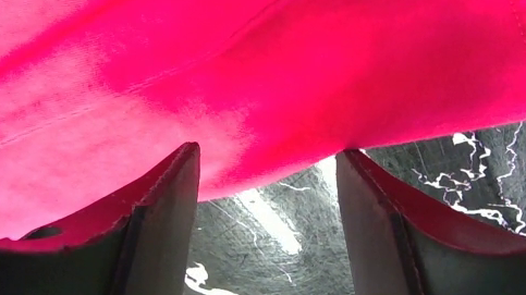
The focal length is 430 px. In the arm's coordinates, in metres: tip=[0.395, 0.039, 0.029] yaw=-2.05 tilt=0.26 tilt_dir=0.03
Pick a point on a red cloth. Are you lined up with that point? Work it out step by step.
Red cloth: pixel (280, 0)
Going straight down, the gripper lands at: (269, 136)
Error right in the picture ≈ 0.004 m
Error up in the picture ≈ 0.054 m
Picture right, in the arm's axes = (cos(yaw), sin(yaw)) = (cos(-2.05), sin(-2.05)) = (-0.461, -0.887)
Picture up, in the arm's axes = (-sin(yaw), cos(yaw)) = (0.887, -0.461)
Move = error right · picture right + error up · picture up = 0.004 · (-0.461, -0.887) + 0.054 · (0.887, -0.461) = (0.046, -0.028) m
Goal = tip + move = (0.395, 0.039) + (0.046, -0.028) = (0.441, 0.011) m
Distance to move = √(0.046² + (-0.028)²) = 0.054 m
Lined up (within 0.02 m)? 0.054 ≥ 0.02, so no
